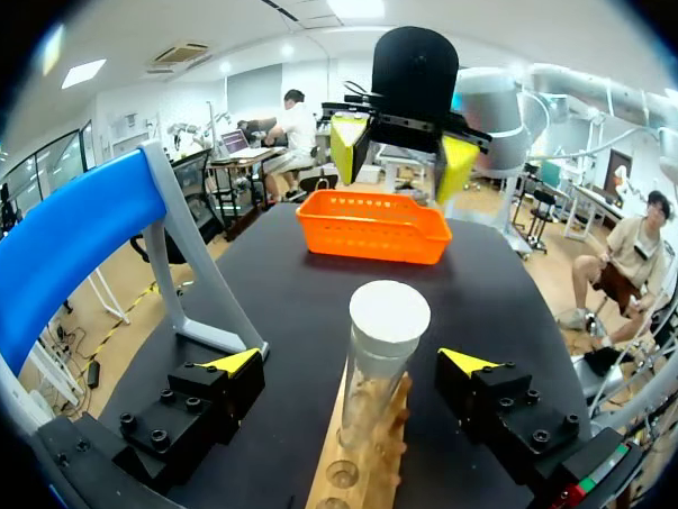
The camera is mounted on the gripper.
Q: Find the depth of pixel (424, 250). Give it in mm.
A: about 423 millimetres
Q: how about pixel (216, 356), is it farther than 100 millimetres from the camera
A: yep
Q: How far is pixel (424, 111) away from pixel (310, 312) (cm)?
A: about 29.7 centimetres
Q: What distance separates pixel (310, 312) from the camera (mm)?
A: about 347 millimetres
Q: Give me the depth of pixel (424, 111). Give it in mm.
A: about 154 millimetres
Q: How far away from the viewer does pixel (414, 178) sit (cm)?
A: about 367.0 centimetres
